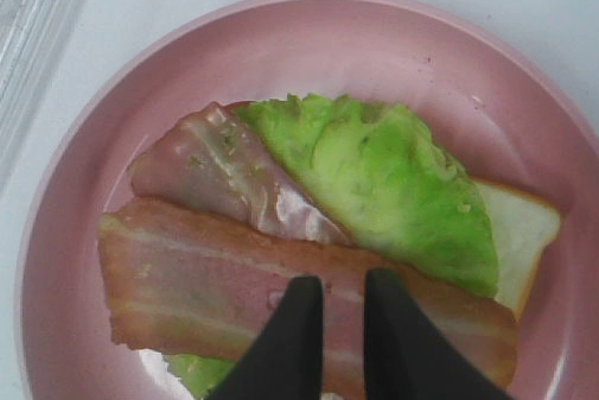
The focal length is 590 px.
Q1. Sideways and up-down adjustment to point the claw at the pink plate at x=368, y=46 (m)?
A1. right: 0.016 metres, up: 0.035 metres

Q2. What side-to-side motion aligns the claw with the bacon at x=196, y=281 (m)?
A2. left: 0.043 metres

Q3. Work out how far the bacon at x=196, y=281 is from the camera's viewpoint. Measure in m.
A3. approx. 0.192 metres

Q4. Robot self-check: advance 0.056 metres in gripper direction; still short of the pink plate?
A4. yes

